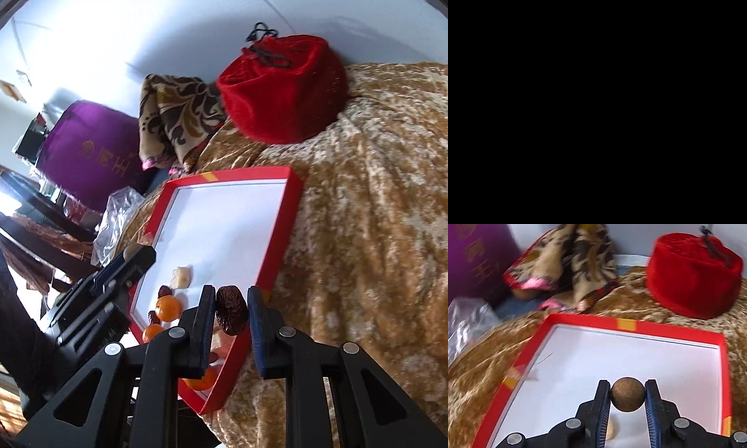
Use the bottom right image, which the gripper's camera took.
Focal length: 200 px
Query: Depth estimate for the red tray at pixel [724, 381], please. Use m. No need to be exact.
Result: about 0.20 metres
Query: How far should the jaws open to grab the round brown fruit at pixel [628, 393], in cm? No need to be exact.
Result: about 2 centimetres
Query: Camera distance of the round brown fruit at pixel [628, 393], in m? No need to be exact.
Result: about 0.10 metres
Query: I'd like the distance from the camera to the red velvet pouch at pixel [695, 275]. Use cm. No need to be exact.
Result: about 26 centimetres
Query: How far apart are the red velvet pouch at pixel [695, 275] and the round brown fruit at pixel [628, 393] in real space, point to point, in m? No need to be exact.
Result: about 0.21 metres
